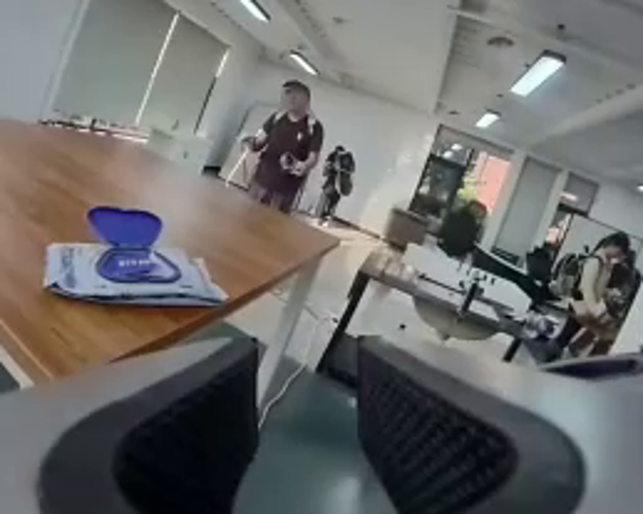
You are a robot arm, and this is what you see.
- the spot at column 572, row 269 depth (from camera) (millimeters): 3253
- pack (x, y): column 130, row 274
